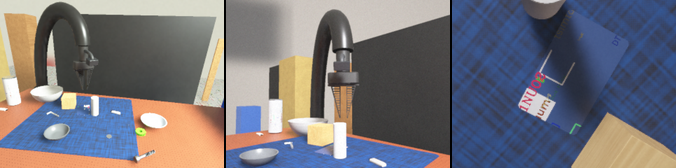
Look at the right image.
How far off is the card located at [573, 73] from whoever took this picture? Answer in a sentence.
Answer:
In camera coordinates, the card located at [573, 73] has a depth of 210 mm.
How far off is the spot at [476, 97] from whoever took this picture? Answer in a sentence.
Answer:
In camera coordinates, the spot at [476, 97] has a depth of 205 mm.
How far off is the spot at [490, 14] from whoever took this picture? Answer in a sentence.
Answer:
In camera coordinates, the spot at [490, 14] has a depth of 197 mm.
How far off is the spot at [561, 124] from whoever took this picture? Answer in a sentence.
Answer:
In camera coordinates, the spot at [561, 124] has a depth of 216 mm.
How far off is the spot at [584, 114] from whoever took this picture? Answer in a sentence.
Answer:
In camera coordinates, the spot at [584, 114] has a depth of 217 mm.
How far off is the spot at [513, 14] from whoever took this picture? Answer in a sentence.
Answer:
In camera coordinates, the spot at [513, 14] has a depth of 199 mm.
